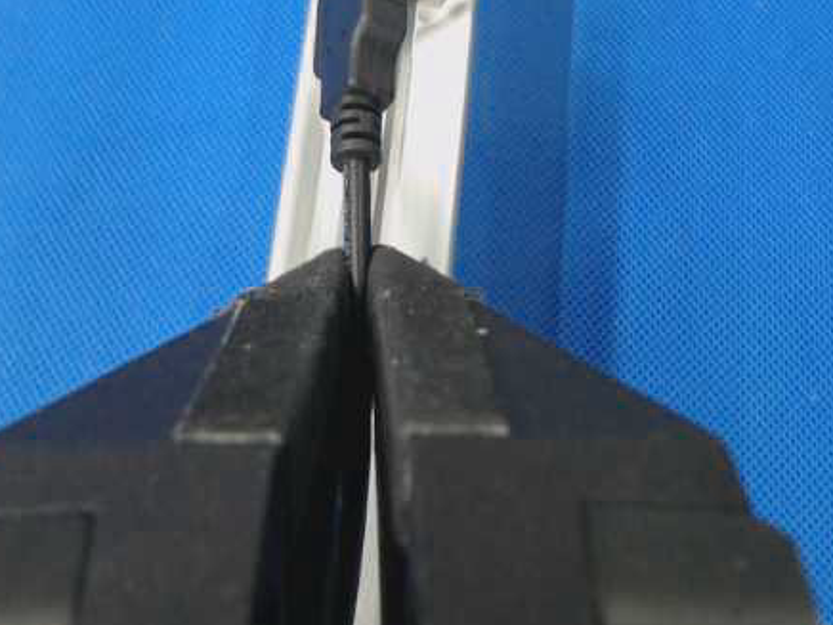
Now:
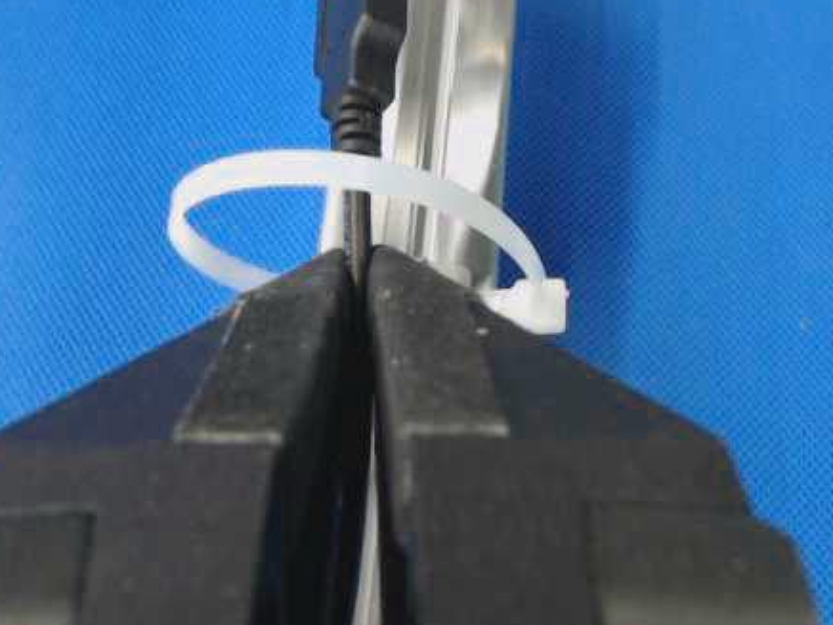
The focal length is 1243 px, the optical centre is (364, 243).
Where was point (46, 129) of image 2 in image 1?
out of view
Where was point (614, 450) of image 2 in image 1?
on the gripper
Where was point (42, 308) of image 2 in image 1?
out of view
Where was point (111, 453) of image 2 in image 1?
on the gripper
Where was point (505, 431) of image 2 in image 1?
on the gripper
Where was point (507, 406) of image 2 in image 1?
on the gripper
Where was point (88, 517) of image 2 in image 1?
on the gripper
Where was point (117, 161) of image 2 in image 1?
out of view
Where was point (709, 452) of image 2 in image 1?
on the gripper
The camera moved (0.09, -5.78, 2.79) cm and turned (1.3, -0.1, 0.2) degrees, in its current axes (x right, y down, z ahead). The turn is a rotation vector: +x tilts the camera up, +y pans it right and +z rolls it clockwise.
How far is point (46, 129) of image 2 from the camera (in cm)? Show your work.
In image 1: out of view, so can't triangulate
Estimated depth ≈ 23.3 cm
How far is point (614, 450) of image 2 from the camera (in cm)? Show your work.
In image 1: it moves with the camera, so can't triangulate
Estimated depth ≈ 9.0 cm
